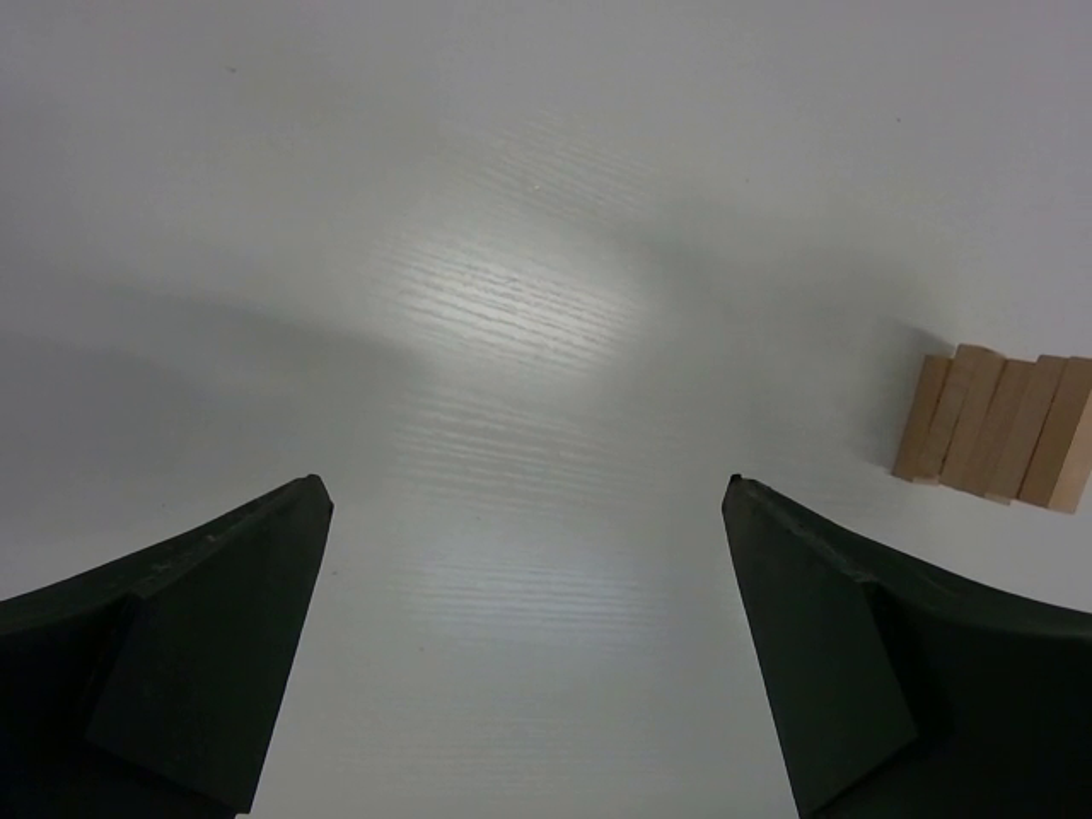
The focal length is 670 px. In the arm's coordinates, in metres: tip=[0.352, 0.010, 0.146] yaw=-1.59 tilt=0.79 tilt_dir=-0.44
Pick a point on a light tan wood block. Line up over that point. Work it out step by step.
Light tan wood block: pixel (1014, 383)
Going straight down, the gripper lands at: (407, 405)
Offset right in the picture ~ 0.303 m
Offset up in the picture ~ -0.001 m
Picture right, in the arm's axes = (cos(yaw), sin(yaw)) = (cos(-1.59), sin(-1.59)) = (-0.019, -1.000)
Picture up, in the arm's axes = (-sin(yaw), cos(yaw)) = (1.000, -0.019)
Move = offset right * picture right + offset up * picture up = 0.303 * (-0.019, -1.000) + (-0.001) * (1.000, -0.019) = (-0.007, -0.303) m
Goal = tip + move = (0.352, 0.010) + (-0.007, -0.303) = (0.345, -0.293) m
Distance to move = sqrt((-0.007)**2 + (-0.303)**2) = 0.303 m
Lined up before the move (within 0.02 m)? 0.303 >= 0.02, so no
